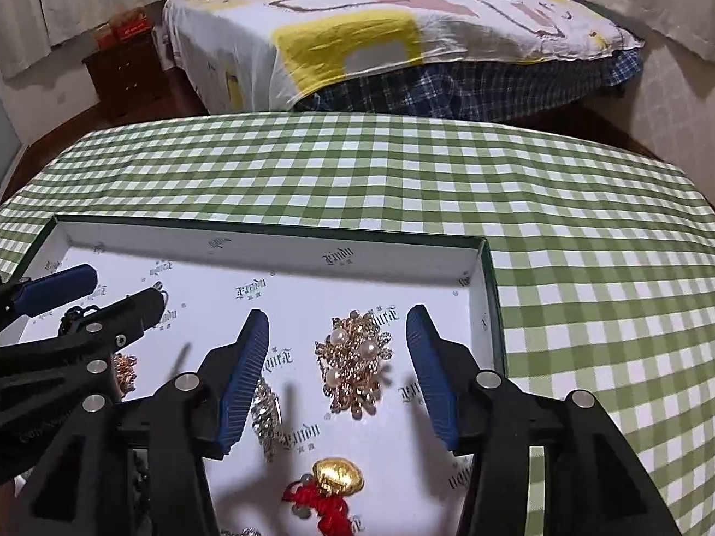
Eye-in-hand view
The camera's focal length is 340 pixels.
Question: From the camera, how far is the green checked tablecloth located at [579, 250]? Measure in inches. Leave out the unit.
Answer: 7.4

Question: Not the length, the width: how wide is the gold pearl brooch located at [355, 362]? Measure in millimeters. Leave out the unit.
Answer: 35

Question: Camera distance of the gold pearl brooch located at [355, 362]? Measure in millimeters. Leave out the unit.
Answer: 154

